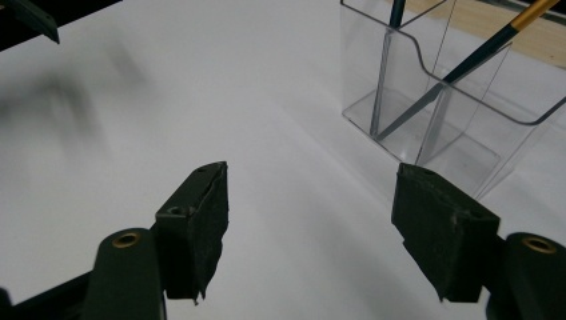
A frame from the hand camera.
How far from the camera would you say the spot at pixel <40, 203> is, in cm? The depth is 26.1 cm.
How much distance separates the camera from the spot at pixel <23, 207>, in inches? 10.3 in, roughly.
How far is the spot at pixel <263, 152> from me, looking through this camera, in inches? Roughly 9.7 in from the viewpoint.
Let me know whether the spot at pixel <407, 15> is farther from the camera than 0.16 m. yep
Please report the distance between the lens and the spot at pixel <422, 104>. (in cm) It's about 16.9 cm away.
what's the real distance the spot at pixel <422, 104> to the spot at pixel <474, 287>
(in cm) 12.2 cm or so.
